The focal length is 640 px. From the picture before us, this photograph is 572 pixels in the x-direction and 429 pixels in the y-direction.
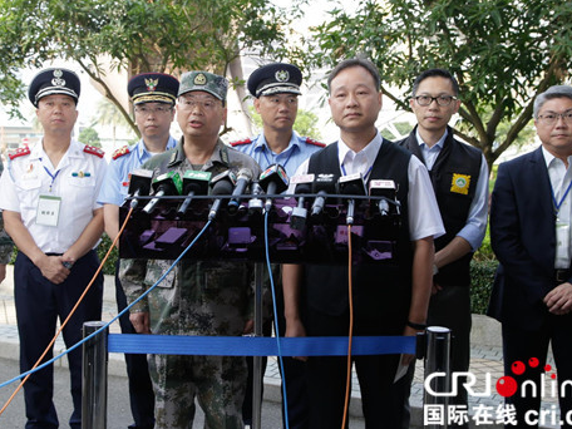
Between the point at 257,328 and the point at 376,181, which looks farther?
the point at 257,328

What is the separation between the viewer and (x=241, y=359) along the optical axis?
105 inches

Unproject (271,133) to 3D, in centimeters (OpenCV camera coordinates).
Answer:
(-9, -49, 386)

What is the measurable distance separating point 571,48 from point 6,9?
19.0 feet

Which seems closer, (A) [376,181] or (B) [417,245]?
(A) [376,181]

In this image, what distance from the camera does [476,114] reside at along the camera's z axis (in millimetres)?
6319

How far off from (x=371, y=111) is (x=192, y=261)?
2.98 feet

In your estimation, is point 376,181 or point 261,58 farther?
point 261,58

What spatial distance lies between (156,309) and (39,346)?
1.34m

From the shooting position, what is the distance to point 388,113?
29.2 metres

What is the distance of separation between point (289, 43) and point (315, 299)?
6.35m

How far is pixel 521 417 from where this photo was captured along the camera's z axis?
330cm

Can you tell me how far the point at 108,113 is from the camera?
62195 millimetres

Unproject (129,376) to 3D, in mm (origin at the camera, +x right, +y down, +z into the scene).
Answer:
(-895, 931, 3668)

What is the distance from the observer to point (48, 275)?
11.6ft

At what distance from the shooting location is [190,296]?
2.61 meters

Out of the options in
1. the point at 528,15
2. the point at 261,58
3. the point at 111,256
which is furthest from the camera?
the point at 261,58

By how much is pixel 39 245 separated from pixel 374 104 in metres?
2.15

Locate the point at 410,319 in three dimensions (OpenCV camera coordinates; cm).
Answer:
(48, 40, 250)

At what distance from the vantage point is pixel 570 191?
3264mm

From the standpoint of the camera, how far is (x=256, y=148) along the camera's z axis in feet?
12.9

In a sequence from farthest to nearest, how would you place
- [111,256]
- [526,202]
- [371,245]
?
[111,256] > [526,202] > [371,245]

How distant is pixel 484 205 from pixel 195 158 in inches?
60.3
